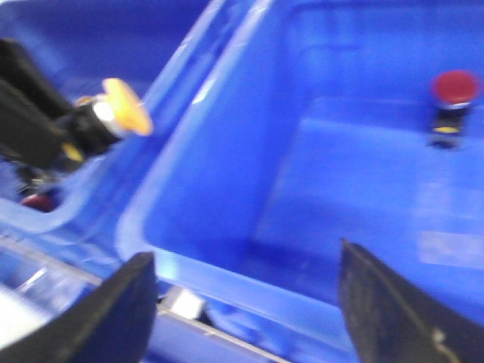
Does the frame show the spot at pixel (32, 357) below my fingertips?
yes

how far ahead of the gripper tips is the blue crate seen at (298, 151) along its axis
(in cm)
~32 cm

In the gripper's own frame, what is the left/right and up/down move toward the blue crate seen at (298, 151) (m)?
right 0.06 m / down 0.06 m

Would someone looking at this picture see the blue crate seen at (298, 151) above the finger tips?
yes

